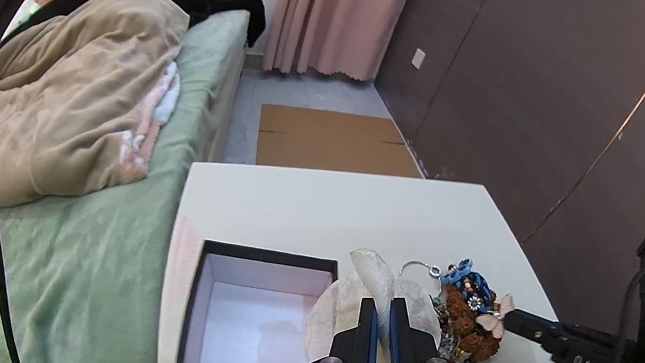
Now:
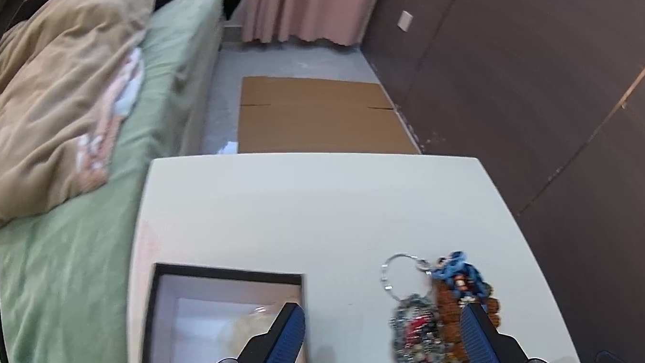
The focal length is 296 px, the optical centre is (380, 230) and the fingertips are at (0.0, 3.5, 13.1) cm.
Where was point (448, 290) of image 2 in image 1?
[457, 291]
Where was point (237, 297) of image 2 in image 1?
[273, 283]
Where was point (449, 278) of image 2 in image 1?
[458, 282]
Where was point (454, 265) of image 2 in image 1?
[462, 270]
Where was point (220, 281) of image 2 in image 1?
[263, 264]
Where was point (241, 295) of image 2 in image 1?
[279, 280]
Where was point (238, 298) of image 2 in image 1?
[274, 284]
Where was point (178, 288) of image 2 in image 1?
[218, 270]
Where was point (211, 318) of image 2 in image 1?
[244, 302]
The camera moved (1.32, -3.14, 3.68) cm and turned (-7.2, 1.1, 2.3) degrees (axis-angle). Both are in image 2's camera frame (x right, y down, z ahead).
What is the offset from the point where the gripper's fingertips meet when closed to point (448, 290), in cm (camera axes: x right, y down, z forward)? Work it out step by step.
Same point in image 1: (457, 291)
Lens distortion: small
With the camera's turn undone = (457, 291) rotated by (7.2, -1.1, -2.3) degrees = (451, 250)
Shift in y = 250 - 290 = -40 px
Pixels from centre = 250 - 230 = 20 px
Depth = (focal length × move down - pixels from centre × move ahead) / shift = (296 × (-3.14) - 20 × 3.68) / (-40) = (-929.44 - 73.6) / (-40) = -1003.04 / (-40) = 25.1 cm
Right of the camera ≈ 5.9 cm
Down from the camera ≈ 5.2 cm
Offset = (right, down, depth) - fingertips = (5.9, 5.2, 25.1) - (0.0, 3.5, 13.1) = (5.9, 1.7, 12.0) cm
Between the fingers? no
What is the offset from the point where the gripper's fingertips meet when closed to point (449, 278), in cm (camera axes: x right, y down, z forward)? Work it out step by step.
Same point in image 1: (458, 282)
Lens distortion: small
With the camera's turn undone = (458, 282) rotated by (7.2, -1.1, -2.3) degrees = (452, 241)
Shift in y = 241 - 278 = -37 px
Pixels from centre = 241 - 230 = 11 px
Depth = (focal length × move down - pixels from centre × move ahead) / shift = (296 × (-3.14) - 11 × 3.68) / (-37) = (-929.44 - 40.48) / (-37) = -969.92 / (-37) = 26.2 cm
Right of the camera ≈ 6.2 cm
Down from the camera ≈ 4.4 cm
Offset = (right, down, depth) - fingertips = (6.2, 4.4, 26.2) - (0.0, 3.5, 13.1) = (6.2, 0.9, 13.1) cm
Between the fingers? no
